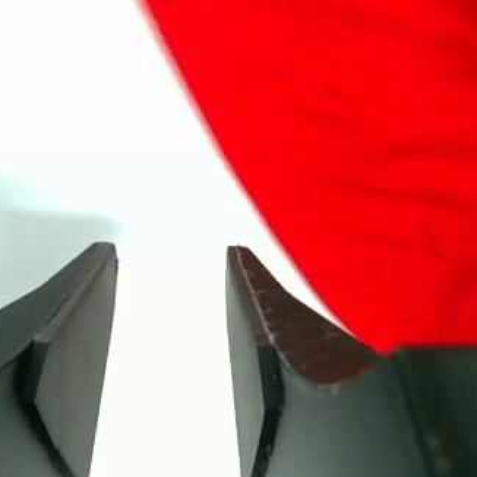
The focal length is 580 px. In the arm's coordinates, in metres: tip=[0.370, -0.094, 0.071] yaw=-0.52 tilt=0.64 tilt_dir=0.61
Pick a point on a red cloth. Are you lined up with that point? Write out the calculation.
Red cloth: pixel (413, 27)
Going straight down, the gripper lands at: (124, 189)
Error right in the image ≈ 0.110 m
Error up in the image ≈ 0.056 m
Image right, in the arm's axes = (cos(yaw), sin(yaw)) = (cos(-0.52), sin(-0.52)) = (0.868, -0.497)
Image up, in the arm's axes = (-sin(yaw), cos(yaw)) = (0.497, 0.868)
Move = error right · image right + error up · image up = 0.110 · (0.868, -0.497) + 0.056 · (0.497, 0.868) = (0.123, -0.006) m
Target = tip + move = (0.370, -0.094) + (0.123, -0.006) = (0.493, -0.100) m
Distance to move = √(0.123² + (-0.006)²) = 0.123 m
Lined up (within 0.02 m)? 0.123 ≥ 0.02, so no
